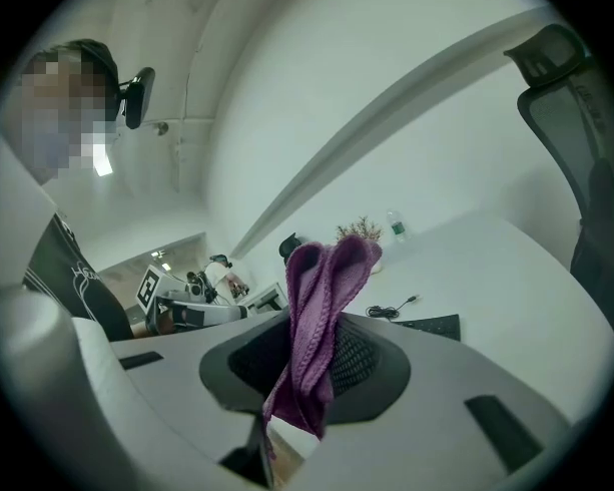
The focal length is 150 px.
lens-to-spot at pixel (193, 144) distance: 165 cm
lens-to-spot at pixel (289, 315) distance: 9 cm
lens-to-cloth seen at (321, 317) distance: 8 cm
